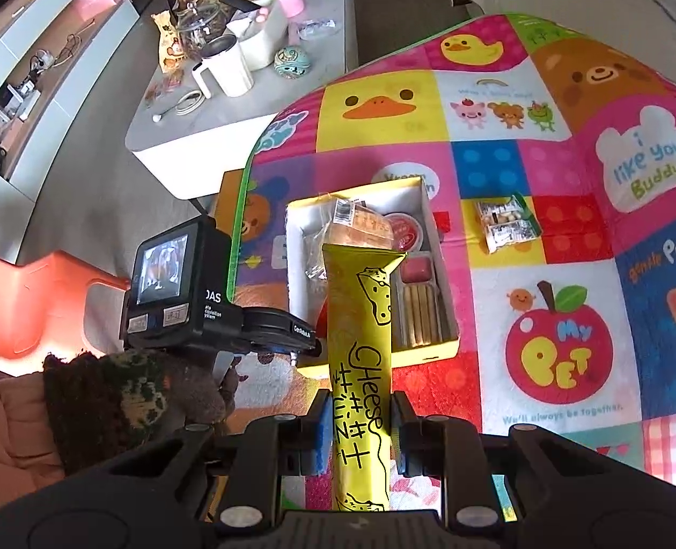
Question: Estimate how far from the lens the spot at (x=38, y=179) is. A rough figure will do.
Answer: Roughly 162 cm.

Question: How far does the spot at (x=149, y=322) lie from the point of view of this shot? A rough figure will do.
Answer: It's 26 cm away.

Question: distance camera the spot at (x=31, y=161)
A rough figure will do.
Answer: Somewhere near 156 cm.

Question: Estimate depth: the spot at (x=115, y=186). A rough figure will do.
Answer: Looks like 145 cm.

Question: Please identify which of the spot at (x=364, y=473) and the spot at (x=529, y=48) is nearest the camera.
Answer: The spot at (x=364, y=473).

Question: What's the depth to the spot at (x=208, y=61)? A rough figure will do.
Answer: It's 75 cm away.

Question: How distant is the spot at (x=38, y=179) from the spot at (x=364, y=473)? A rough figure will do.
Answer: It comes to 224 cm.

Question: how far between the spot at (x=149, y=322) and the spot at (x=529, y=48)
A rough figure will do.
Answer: Best guess: 70 cm.

